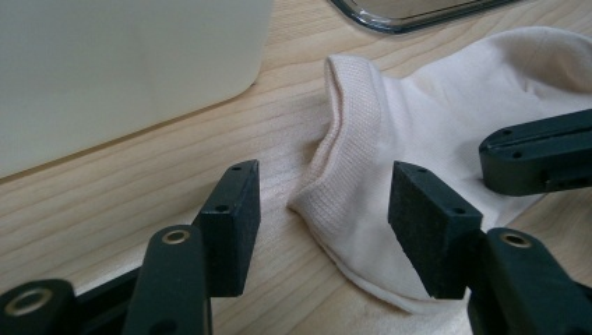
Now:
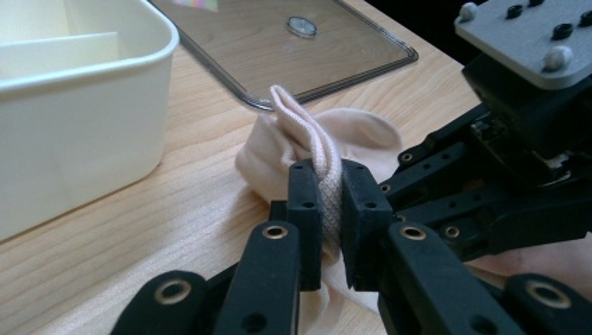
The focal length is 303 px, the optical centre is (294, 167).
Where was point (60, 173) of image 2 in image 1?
[148, 71]
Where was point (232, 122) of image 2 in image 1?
[338, 42]
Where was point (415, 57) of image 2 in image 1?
out of view
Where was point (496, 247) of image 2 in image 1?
moved
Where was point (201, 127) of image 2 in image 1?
[302, 46]
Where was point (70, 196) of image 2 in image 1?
[158, 105]
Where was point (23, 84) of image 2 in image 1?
out of view
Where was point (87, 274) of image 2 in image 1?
[174, 199]
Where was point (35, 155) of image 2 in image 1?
[120, 36]
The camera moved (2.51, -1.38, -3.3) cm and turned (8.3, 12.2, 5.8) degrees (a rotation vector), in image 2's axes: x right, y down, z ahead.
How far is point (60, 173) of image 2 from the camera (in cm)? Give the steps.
Match in image 1: (148, 71)
Lens distortion: small
Without the rotation = (148, 71) rotated by (-8.3, -12.2, -5.8) degrees = (57, 128)
Disparity in y = 128 − 173 = -45 px
Pixels from centre = 128 − 167 = -39 px
Depth = (focal length × move down − pixels from centre × move ahead) ÷ disparity = (303 × (-1.38) − (-39) × (-3.3)) ÷ (-45) = (-418.14 − 128.7) ÷ (-45) = -546.84 ÷ (-45) = 12.2 cm
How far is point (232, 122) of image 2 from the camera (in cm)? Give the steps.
Match in image 1: (338, 42)
Lens distortion: small
Without the rotation = (338, 42) rotated by (-8.3, -12.2, -5.8) degrees = (263, 91)
Disparity in x = 263 − 232 = 31 px
Pixels from centre = 263 − 294 = -31 px
Depth = (focal length × move right − pixels from centre × move ahead) ÷ disparity = (303 × 2.51 − (-31) × (-3.3)) ÷ 31 = (760.53 − 102.3) ÷ 31 = 658.23 ÷ 31 = 21.2 cm
